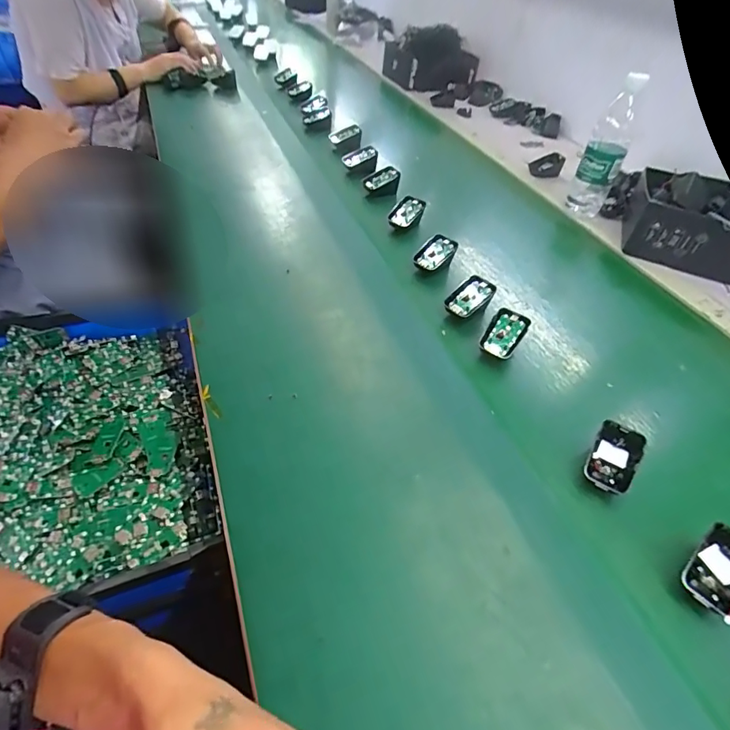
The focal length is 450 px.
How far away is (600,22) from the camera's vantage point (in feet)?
4.04

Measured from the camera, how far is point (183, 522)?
1.693ft

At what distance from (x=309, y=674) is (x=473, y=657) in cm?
12.5

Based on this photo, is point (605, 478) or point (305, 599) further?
point (605, 478)

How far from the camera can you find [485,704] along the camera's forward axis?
0.32 metres

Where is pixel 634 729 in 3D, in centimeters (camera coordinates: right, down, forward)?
(18.8, 25.5, 31.5)

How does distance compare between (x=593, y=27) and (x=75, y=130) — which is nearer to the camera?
(x=75, y=130)

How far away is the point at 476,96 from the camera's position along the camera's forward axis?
134.3 centimetres

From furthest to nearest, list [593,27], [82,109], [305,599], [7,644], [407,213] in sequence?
[82,109] → [593,27] → [407,213] → [305,599] → [7,644]

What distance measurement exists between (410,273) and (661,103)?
3.744 feet

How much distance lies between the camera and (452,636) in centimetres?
34.9

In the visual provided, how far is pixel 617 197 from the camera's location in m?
0.88

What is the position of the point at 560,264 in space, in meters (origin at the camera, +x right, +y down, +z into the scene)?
(0.376, -0.193, 0.868)

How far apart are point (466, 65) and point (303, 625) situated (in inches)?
62.82

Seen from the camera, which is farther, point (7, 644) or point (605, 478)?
point (605, 478)

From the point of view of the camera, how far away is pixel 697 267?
73.0cm

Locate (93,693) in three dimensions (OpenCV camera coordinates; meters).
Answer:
(-0.140, 0.170, 0.233)

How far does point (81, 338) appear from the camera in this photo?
2.310 feet

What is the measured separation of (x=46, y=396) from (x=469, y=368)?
1.946 ft

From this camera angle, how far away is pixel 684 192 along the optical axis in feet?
2.42

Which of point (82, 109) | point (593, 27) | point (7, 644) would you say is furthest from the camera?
point (82, 109)

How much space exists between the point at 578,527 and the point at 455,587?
0.14 metres

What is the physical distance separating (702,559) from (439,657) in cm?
24.6
